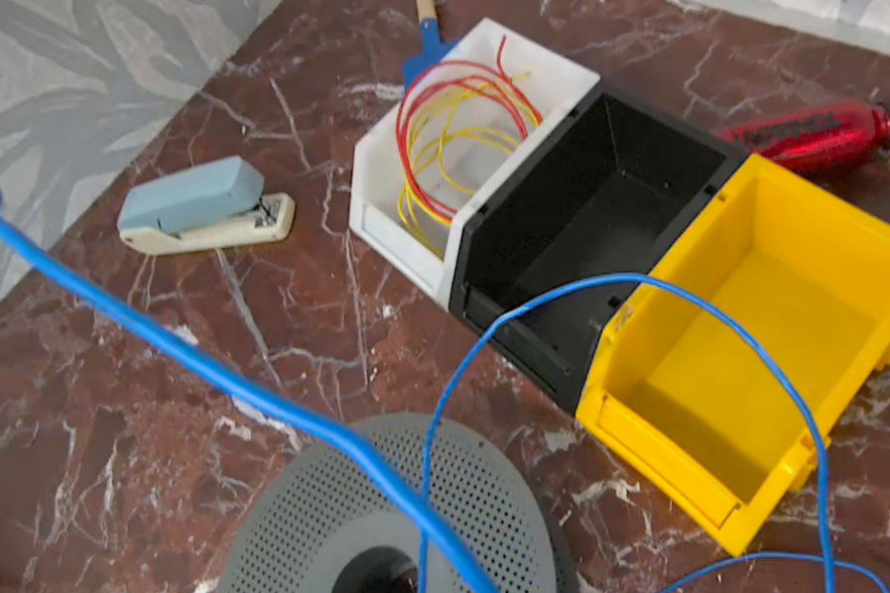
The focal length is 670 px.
how long the stapler located at (201, 208) in real life That's around 0.140 m.
